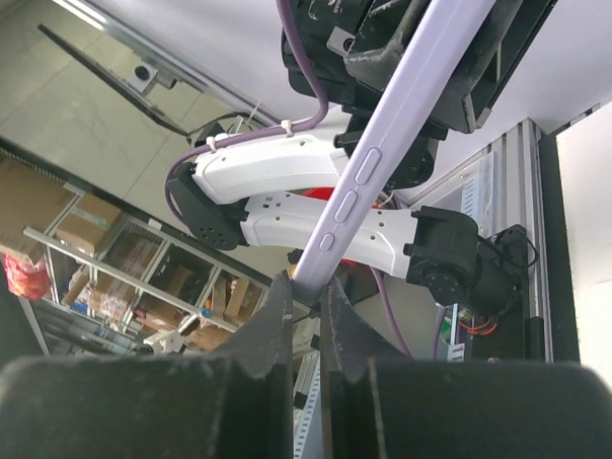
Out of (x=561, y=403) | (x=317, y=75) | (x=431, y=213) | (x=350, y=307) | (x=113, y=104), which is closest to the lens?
(x=561, y=403)

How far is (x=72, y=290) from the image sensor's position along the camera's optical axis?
9.225 ft

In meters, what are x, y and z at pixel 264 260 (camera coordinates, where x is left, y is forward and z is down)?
(0.290, 2.810, 0.224)

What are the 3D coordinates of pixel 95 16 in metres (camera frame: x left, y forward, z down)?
(0.360, 0.683, -0.364)

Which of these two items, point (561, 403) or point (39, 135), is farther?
point (39, 135)

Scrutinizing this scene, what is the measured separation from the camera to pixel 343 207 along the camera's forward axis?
0.114 meters

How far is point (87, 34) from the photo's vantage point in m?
2.852

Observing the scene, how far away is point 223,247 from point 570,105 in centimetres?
52.8

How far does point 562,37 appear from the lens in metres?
0.494

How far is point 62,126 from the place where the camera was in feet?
8.432

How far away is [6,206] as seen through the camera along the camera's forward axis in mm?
2295

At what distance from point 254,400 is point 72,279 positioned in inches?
127.71

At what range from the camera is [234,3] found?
0.602 m

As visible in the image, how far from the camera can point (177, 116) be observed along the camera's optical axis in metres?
2.822

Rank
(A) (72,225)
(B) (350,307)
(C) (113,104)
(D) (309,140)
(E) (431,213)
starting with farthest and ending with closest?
(C) (113,104) > (A) (72,225) > (E) (431,213) > (D) (309,140) > (B) (350,307)

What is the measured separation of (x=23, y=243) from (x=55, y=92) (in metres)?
1.050

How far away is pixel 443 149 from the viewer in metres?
0.711

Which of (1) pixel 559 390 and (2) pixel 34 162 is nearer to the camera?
(1) pixel 559 390

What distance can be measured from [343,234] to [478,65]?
2.26 inches

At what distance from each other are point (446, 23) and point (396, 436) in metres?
0.086

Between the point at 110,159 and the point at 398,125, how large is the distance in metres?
2.868

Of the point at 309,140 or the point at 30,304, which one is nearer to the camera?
the point at 309,140

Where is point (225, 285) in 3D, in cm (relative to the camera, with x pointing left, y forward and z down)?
(57.5, 283.1, 39.9)
